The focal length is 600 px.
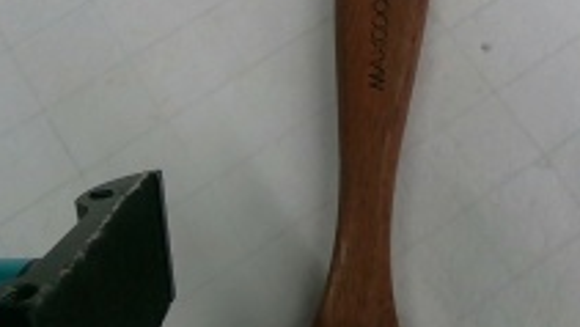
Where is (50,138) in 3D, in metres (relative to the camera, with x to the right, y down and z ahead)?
(-0.058, -0.006, 0.150)

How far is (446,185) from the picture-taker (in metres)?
0.138

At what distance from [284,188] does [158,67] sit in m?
0.045

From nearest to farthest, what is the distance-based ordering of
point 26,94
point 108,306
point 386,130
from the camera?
point 108,306, point 386,130, point 26,94

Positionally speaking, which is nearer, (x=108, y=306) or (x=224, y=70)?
(x=108, y=306)

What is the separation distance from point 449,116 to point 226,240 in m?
0.060

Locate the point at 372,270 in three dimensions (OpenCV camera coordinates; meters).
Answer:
(0.018, 0.023, 0.126)

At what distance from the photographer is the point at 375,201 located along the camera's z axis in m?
0.130

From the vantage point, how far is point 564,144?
13.8cm

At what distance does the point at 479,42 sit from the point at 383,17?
2.7cm

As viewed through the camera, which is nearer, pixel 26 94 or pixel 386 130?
pixel 386 130

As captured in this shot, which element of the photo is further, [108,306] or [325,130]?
[325,130]

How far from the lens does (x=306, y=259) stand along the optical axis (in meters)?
0.137

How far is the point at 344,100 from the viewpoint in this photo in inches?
5.40

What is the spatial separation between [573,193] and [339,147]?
56 millimetres

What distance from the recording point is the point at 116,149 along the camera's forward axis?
0.148 m

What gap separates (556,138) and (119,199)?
0.336 ft

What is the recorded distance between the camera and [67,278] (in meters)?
0.067

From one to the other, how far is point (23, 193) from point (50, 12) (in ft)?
0.156

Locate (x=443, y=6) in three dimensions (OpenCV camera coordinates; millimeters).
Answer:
(39, -39, 149)

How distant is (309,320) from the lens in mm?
134

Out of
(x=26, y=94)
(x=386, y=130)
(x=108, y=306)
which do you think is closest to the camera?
(x=108, y=306)

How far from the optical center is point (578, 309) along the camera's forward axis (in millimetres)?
128
